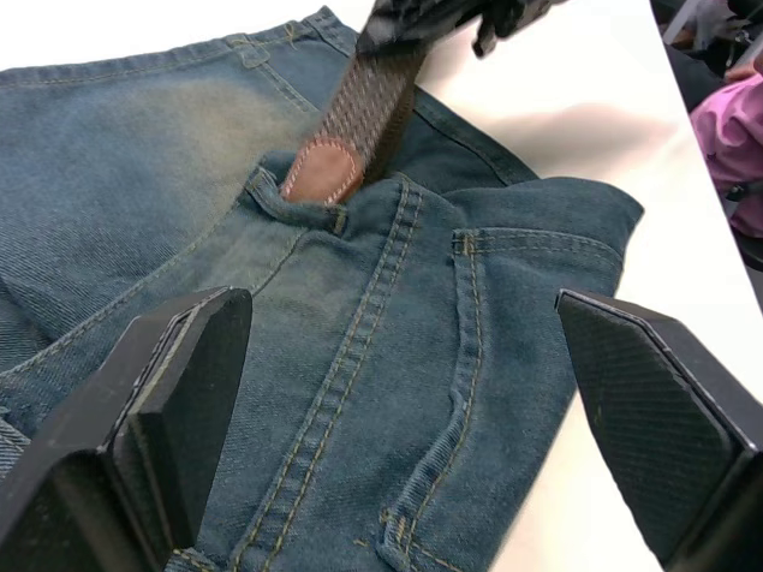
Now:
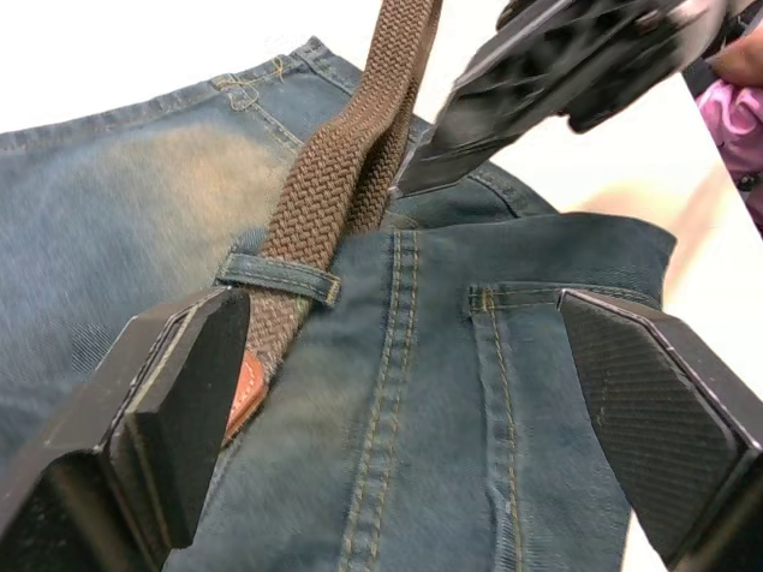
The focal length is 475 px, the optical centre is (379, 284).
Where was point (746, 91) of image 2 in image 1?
[739, 105]
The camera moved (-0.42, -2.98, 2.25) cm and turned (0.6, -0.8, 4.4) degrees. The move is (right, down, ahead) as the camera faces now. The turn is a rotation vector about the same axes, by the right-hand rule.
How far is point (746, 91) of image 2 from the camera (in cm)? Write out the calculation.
Match in image 1: (739, 105)
Lens distortion: too large to triangulate
Estimated depth ≈ 82.8 cm
